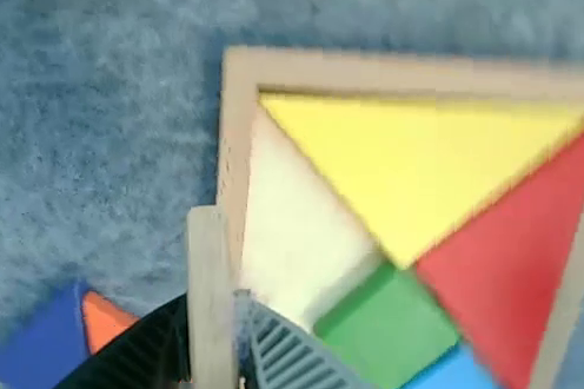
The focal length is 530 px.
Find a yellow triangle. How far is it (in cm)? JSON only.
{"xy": [417, 162], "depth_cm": 15.5}
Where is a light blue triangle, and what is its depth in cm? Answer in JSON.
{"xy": [452, 380], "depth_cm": 17.9}
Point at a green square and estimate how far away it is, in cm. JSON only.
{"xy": [389, 327], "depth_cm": 17.3}
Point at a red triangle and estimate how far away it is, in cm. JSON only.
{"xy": [510, 266], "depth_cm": 16.5}
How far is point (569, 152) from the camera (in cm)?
15.4
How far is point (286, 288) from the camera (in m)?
0.176
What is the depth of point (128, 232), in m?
0.172
